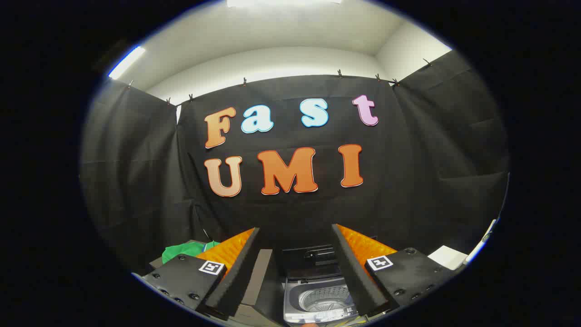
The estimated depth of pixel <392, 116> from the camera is 90.1 cm.
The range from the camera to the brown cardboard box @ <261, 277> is 29.8 cm.
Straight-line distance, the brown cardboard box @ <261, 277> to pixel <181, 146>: 126.6 cm.
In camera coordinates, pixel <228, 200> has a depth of 102.2 cm.
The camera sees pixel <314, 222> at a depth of 94.2 cm.
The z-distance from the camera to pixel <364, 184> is 92.1 cm.
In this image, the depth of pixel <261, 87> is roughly 101.8 cm.
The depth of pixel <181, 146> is 100.9 cm.
